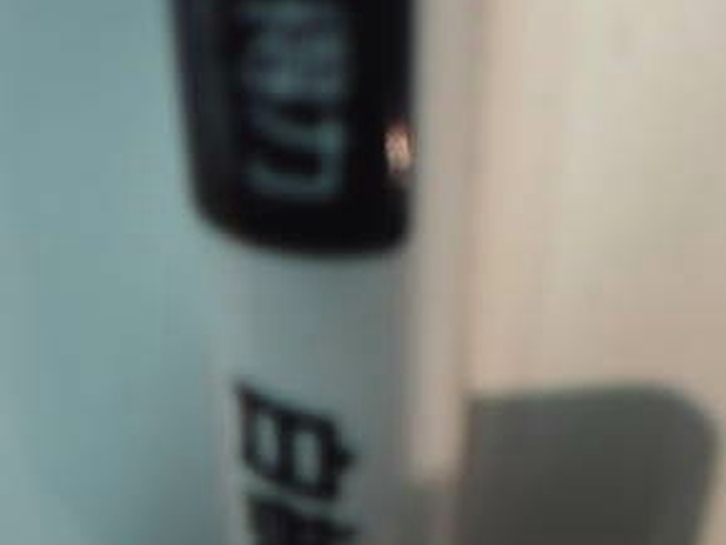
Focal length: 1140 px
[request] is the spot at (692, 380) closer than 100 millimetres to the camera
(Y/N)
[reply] Y
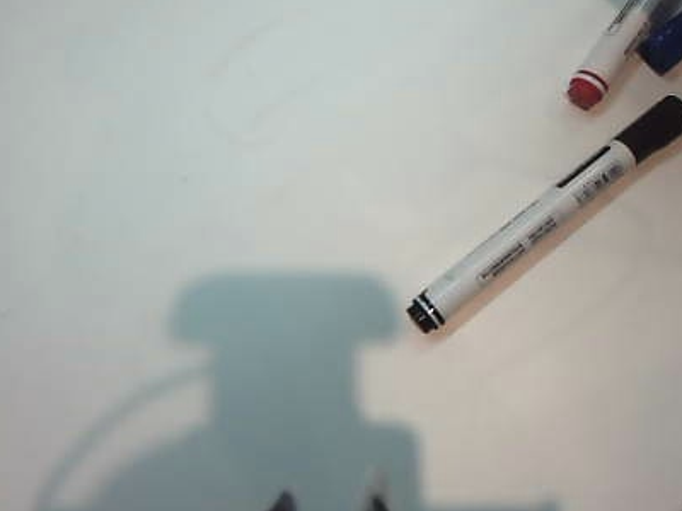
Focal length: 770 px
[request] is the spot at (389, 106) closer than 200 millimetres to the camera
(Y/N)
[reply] N
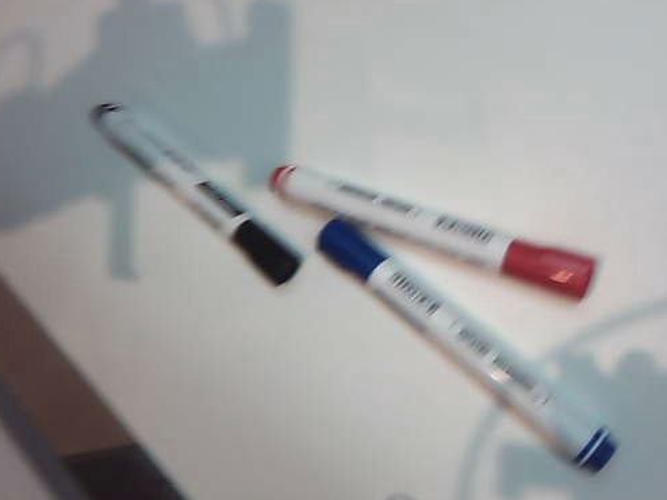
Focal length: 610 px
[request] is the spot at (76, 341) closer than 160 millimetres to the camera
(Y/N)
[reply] N
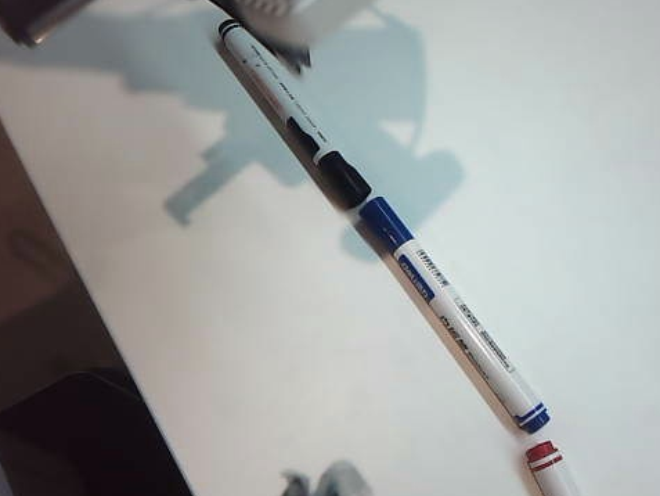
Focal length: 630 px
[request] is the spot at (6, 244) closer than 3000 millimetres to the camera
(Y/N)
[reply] Y
